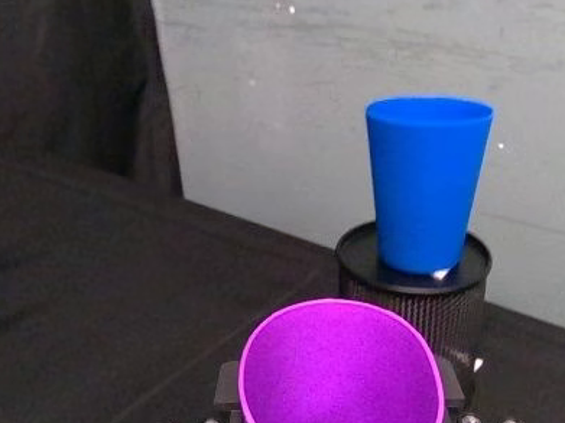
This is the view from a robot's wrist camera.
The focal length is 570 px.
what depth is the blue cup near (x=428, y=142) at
26.3 cm.

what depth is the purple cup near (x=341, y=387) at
17.3 cm.

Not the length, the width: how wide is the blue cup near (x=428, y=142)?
5.0 cm.

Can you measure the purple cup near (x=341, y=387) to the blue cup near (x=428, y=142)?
13.2 cm.

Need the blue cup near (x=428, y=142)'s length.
9.6 cm.

